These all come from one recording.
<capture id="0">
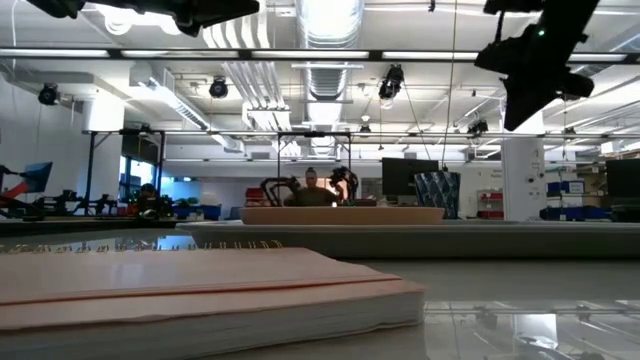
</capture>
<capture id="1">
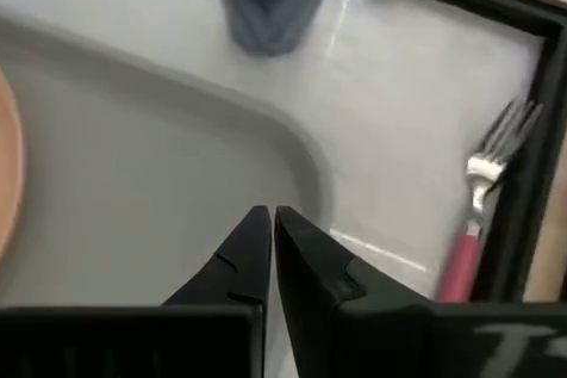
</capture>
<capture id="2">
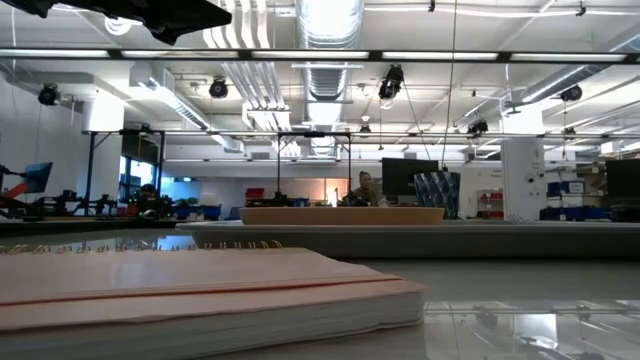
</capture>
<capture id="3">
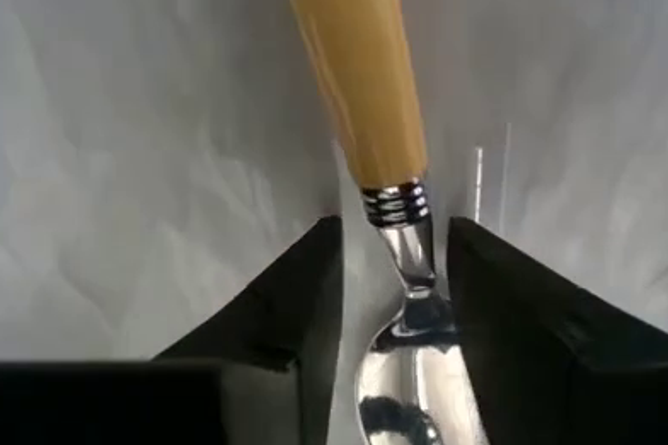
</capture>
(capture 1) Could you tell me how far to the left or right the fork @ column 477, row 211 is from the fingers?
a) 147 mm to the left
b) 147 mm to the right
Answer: b
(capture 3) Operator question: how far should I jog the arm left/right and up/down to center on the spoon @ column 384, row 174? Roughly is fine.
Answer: 6 mm to the left / 19 mm up
